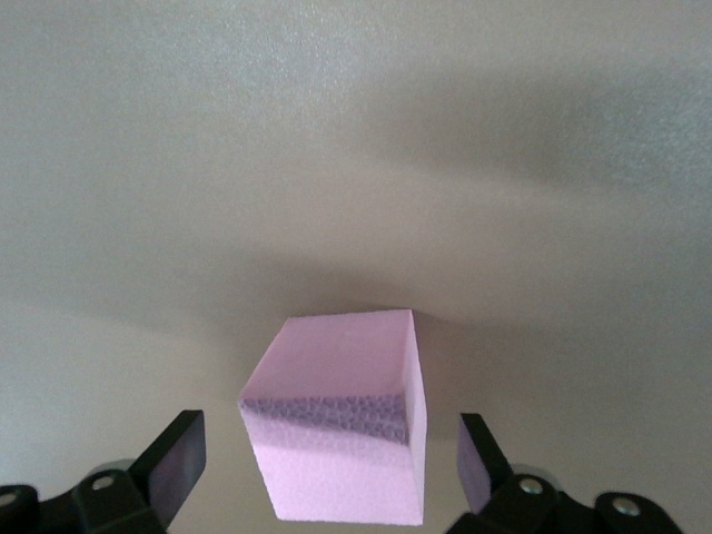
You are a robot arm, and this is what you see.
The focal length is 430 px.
From the end effector fingertips to the pink block it is 3.2cm.
